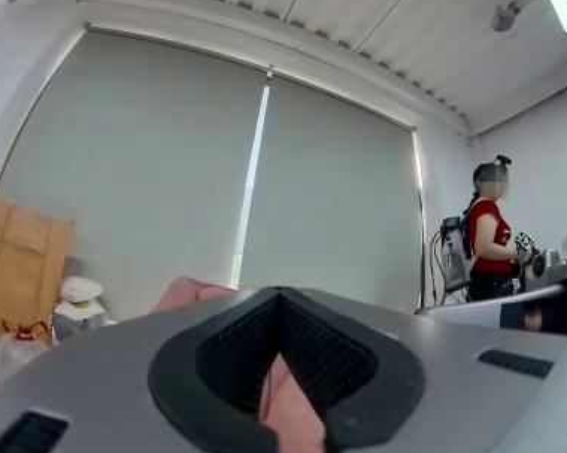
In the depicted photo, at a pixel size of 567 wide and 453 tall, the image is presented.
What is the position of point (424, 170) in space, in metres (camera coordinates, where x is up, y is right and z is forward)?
(0.545, 1.506, 2.123)

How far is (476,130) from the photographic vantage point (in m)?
2.264

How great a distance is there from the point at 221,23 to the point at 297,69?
75.2cm

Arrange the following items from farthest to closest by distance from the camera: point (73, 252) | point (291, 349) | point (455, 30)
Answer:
point (455, 30), point (73, 252), point (291, 349)

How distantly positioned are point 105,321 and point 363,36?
2.761 m

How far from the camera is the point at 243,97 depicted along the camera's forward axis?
4.962ft

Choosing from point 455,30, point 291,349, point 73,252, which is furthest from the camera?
point 455,30

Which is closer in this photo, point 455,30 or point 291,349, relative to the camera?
point 291,349

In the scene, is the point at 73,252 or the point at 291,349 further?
the point at 73,252

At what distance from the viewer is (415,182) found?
2.100 m

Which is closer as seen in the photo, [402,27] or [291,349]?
[291,349]

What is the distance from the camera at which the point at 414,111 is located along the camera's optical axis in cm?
202.7

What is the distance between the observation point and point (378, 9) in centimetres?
119.8

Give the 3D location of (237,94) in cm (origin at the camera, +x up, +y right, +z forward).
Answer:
(99.7, -35.0, 150.0)

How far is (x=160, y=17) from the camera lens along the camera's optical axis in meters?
1.156

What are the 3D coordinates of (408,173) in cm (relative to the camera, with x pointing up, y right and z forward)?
(49.8, 126.6, 207.2)

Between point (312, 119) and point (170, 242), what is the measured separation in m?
1.412

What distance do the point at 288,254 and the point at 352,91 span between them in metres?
1.595

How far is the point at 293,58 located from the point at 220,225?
147.1 centimetres

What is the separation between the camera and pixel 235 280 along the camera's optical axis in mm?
1350

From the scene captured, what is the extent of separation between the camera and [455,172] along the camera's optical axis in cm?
212.4

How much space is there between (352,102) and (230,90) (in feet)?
3.914

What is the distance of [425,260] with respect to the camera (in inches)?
78.64
